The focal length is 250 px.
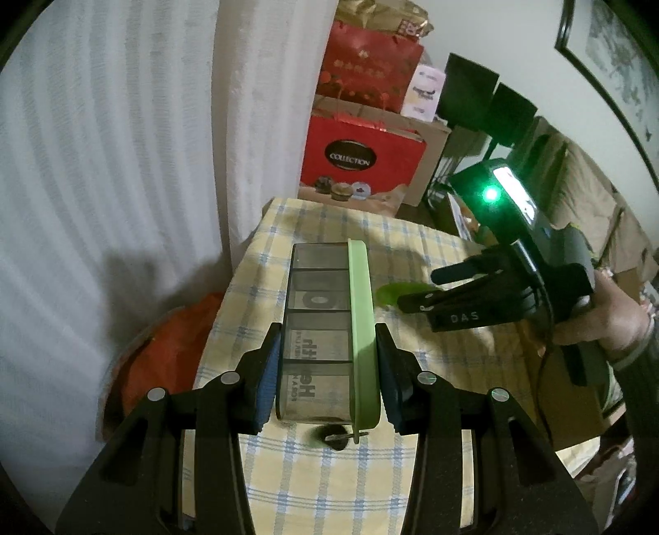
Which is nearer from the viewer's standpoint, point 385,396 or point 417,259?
point 385,396

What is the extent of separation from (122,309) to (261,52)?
1.165 ft

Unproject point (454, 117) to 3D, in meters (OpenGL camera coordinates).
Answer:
(0.393, 0.455, -0.614)

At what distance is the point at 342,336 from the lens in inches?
4.19

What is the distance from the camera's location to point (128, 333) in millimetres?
287

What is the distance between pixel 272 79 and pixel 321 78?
40.1cm

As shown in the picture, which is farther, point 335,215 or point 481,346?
point 335,215

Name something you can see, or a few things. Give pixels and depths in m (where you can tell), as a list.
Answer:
- red gift bag (358, 161): 0.556 m
- light green lid (363, 329): 0.108 m
- checked tablecloth (330, 486)
- long grey organizer box (317, 329): 0.110 m

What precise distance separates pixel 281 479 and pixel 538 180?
4.114 feet

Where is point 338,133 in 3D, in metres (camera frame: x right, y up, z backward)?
(0.025, 0.289, -0.507)

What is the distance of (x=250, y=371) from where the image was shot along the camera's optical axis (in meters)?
0.079

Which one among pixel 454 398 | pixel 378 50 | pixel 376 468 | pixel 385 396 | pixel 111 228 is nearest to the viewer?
pixel 454 398

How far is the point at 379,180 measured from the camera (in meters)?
0.594

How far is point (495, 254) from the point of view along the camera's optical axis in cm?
20.4

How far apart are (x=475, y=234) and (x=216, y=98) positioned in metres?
0.778

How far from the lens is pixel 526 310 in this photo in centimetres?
12.2

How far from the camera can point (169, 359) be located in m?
0.282

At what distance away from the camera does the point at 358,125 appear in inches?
19.21
